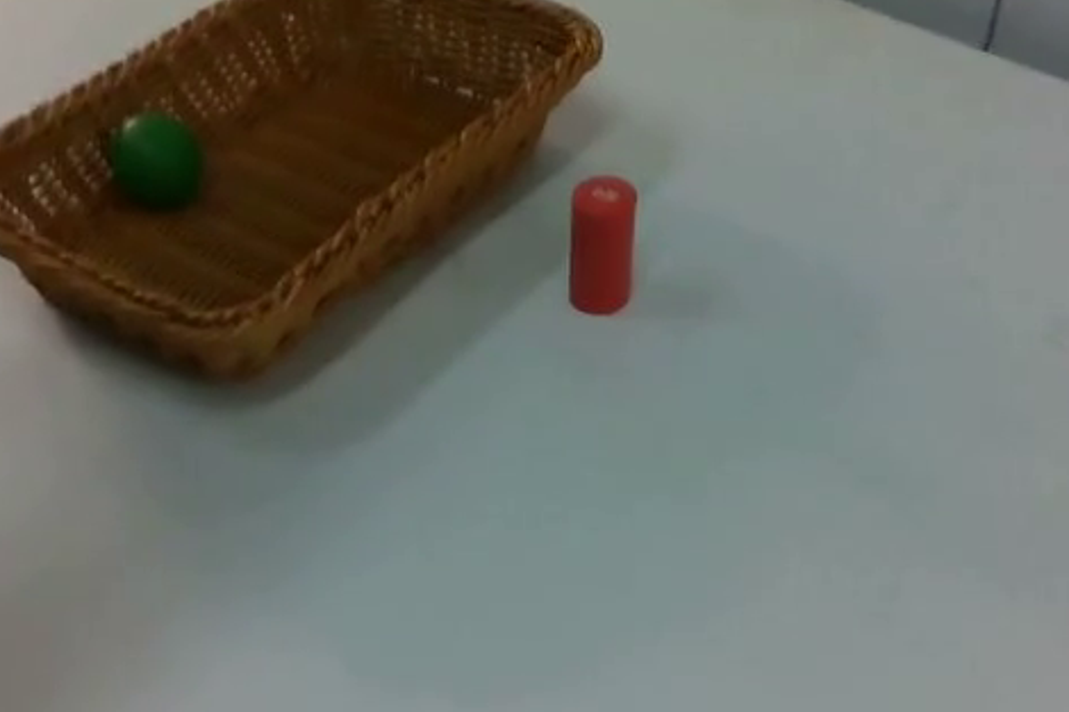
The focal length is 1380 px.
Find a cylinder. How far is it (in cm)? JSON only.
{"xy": [601, 246], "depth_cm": 62.4}
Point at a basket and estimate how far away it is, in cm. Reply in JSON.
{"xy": [333, 262], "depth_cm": 59.4}
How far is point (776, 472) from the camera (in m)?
0.58
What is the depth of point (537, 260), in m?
0.68
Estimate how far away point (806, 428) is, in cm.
59.8
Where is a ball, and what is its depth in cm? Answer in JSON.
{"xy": [153, 158], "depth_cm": 67.5}
